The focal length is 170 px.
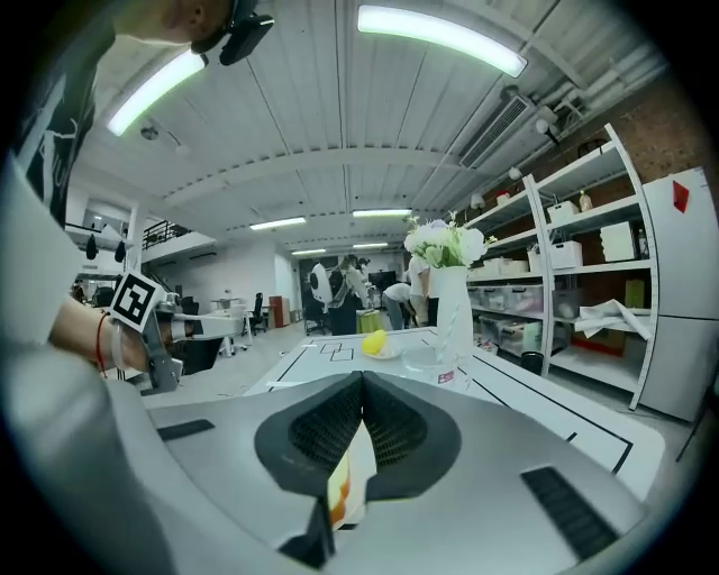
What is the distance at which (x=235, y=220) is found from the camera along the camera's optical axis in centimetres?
354.1

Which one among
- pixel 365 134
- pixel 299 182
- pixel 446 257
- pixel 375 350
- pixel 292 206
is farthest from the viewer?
pixel 292 206

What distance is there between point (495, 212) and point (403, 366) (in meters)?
2.49

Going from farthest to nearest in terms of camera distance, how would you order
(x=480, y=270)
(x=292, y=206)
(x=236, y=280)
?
(x=236, y=280) → (x=292, y=206) → (x=480, y=270)

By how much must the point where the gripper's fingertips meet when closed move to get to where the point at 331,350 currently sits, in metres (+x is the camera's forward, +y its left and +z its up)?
(0.495, 0.105, -0.176)

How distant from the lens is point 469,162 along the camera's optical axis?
1.87 m

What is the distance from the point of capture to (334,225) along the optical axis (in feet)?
15.71

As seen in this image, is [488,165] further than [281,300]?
No

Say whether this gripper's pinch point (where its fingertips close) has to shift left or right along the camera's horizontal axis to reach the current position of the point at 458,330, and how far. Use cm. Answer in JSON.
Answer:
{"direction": "right", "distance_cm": 23.2}

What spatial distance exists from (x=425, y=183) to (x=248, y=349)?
4861 millimetres

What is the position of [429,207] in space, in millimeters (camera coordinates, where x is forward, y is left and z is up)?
(3902, -1713, 2084)

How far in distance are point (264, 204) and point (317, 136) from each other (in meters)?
2.15

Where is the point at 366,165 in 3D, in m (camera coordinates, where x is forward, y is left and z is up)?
(2.402, -0.074, 2.009)

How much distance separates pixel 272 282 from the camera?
526.5cm

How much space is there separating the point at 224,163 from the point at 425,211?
444.7 centimetres

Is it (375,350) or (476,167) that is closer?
(375,350)

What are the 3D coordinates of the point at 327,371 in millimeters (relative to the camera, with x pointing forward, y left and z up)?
(441, 97, -229)

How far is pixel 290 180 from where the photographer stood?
2.54 m

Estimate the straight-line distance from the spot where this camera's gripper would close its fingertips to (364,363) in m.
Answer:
0.41

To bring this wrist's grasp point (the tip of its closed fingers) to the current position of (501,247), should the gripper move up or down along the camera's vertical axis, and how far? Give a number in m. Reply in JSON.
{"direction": "up", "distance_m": 0.633}

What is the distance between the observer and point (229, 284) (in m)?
5.01

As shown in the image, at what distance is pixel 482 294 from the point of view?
2056mm

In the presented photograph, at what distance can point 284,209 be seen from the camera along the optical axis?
3531mm

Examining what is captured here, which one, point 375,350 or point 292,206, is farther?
point 292,206

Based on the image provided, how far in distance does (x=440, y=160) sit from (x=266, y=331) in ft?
18.86

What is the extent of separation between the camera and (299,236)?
209.43 inches

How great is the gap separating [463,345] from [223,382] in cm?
269.9
